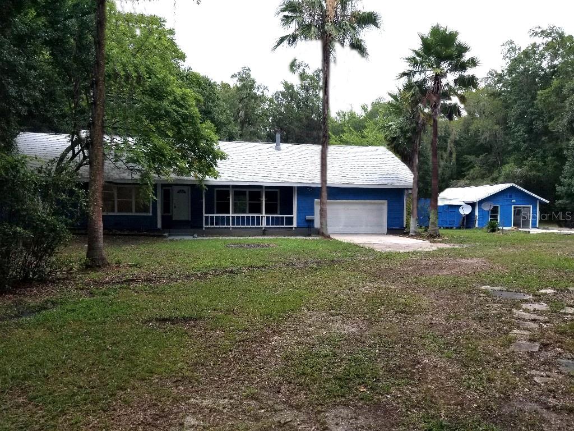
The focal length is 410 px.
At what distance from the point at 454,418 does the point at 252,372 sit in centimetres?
181

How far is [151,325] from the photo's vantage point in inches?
209

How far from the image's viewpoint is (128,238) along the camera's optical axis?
53.5 feet

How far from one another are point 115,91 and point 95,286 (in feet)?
27.9

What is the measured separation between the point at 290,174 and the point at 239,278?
11602mm

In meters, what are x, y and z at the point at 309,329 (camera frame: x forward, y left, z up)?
(5.23, -0.29, -1.46)

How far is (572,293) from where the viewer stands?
286 inches

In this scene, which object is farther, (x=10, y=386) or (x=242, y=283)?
(x=242, y=283)

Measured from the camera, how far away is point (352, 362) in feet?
13.5

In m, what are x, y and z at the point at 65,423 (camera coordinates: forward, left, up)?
(3.03, 1.65, -1.55)

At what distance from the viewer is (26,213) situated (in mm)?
7008

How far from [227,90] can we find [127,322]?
121 ft

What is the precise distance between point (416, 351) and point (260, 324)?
6.56ft

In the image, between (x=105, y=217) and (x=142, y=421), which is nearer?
(x=142, y=421)

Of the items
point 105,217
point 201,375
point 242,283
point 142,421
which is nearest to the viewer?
point 142,421

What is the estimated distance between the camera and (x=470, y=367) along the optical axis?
13.2 ft

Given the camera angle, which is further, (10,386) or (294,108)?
(294,108)

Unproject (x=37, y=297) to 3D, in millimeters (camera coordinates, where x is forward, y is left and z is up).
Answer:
(6734, 4116, -1347)

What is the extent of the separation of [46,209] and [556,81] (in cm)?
3961

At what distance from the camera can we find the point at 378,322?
5.52 meters

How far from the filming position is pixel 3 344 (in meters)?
4.54

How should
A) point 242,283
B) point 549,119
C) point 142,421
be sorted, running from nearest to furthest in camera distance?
1. point 142,421
2. point 242,283
3. point 549,119

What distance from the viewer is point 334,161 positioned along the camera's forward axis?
71.7 ft
